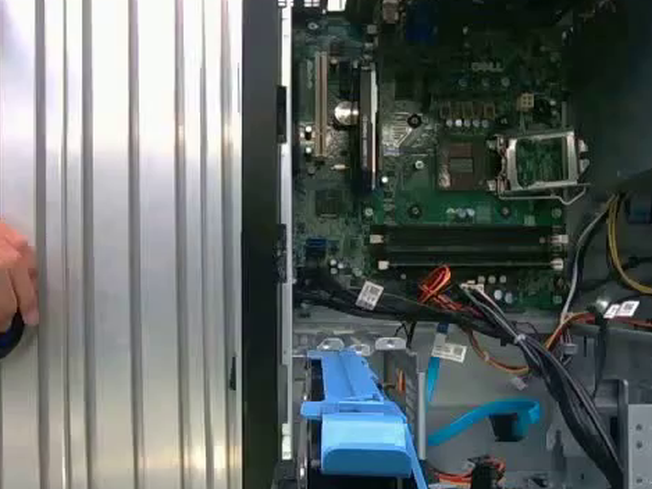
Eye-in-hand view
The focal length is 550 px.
* **estimated depth of the disk near 352,421:** 12 cm.
* **spatial distance the ribbed table near 124,213 to the disk near 352,421:** 40 cm.
* **real distance pixel 537,25 to pixel 370,214:** 19 cm.
* **nearest pick (the ribbed table near 124,213, pixel 284,89):** Pixel 284,89.
* **straight-line distance pixel 569,264 to pixel 15,65:** 50 cm.
* **pixel 598,36 depth (from camera):** 43 cm.
